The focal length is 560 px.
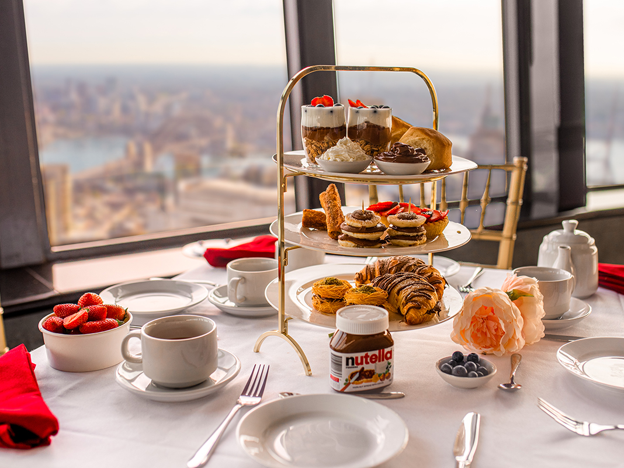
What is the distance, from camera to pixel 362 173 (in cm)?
93

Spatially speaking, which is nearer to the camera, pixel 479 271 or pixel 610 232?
pixel 479 271

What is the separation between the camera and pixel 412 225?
3.24ft

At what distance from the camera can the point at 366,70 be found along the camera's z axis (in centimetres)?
104

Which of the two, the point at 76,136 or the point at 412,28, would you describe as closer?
the point at 76,136

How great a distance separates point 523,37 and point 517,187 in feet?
4.64

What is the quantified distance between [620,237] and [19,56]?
3.00 meters

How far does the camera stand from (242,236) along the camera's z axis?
2508mm

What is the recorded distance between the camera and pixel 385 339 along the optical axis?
859 millimetres

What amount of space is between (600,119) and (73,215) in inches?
113

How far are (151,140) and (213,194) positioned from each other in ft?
1.15

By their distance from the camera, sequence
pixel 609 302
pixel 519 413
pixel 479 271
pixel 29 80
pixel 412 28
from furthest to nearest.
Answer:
pixel 412 28
pixel 29 80
pixel 479 271
pixel 609 302
pixel 519 413

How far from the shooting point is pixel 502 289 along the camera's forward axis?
1.07 metres

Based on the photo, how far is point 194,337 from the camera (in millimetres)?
888

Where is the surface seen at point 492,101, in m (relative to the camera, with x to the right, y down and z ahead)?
(0.98, -0.71, 2.99)

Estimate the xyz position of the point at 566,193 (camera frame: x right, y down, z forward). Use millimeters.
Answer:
(1382, -219, 3000)

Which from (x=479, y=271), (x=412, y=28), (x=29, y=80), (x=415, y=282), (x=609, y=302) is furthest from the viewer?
(x=412, y=28)

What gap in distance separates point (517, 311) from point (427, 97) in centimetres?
208

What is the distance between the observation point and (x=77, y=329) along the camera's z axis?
0.97 metres

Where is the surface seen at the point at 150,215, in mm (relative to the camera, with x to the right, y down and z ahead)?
(-685, -79, 2377)

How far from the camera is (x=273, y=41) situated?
8.19 feet

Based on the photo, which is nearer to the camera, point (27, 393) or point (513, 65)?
point (27, 393)

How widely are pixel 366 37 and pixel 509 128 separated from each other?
97cm
